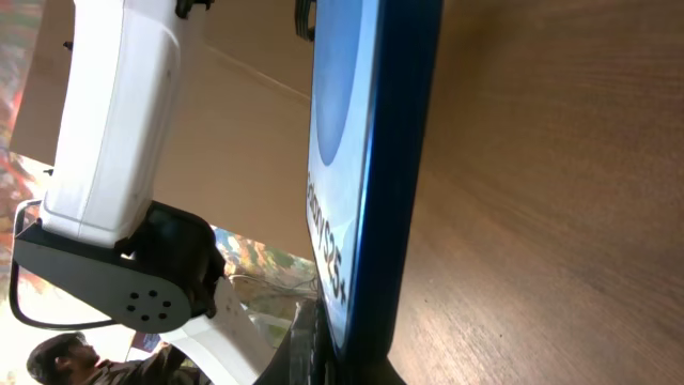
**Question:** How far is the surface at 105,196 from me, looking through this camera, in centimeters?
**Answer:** Around 23.4 centimeters

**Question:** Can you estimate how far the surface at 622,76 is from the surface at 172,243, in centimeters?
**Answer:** Around 45.7 centimeters

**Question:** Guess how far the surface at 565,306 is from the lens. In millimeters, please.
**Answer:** Around 309 millimeters

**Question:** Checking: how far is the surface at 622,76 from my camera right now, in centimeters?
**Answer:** Around 34.6 centimeters

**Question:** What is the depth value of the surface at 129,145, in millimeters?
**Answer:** Around 224 millimeters

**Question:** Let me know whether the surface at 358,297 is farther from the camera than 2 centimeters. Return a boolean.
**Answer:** True

